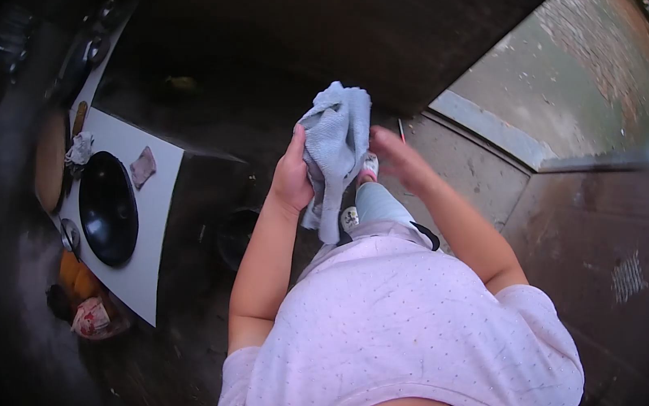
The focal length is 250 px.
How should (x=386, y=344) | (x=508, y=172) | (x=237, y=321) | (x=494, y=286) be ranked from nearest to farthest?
(x=386, y=344) → (x=494, y=286) → (x=237, y=321) → (x=508, y=172)

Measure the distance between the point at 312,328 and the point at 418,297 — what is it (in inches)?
4.23

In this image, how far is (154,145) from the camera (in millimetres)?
646

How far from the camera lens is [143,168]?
0.64 metres

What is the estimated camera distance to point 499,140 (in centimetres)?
120.6

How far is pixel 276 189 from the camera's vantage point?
12.97 inches

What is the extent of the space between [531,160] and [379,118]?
106.8cm

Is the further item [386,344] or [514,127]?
[514,127]

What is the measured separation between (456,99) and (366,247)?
131.2 cm

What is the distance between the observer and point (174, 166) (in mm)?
636

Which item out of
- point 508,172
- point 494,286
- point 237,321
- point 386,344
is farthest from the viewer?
point 508,172

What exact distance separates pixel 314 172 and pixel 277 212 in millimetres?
75

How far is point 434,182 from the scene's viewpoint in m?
0.35

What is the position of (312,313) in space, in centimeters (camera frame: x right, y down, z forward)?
(-1.3, 11.4, 23.8)

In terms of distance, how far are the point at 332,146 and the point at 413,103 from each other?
0.95m

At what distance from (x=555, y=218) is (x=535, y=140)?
0.73m

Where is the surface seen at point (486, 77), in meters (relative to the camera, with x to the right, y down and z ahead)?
(1.045, -0.804, 1.210)

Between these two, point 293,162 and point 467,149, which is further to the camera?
point 467,149

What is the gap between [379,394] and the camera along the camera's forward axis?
0.476 feet

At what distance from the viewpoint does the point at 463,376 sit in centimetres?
13.9

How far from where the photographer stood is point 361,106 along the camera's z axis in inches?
14.84

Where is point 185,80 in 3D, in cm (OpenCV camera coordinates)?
(-81.9, -68.9, 115.5)

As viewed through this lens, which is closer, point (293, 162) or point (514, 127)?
point (293, 162)
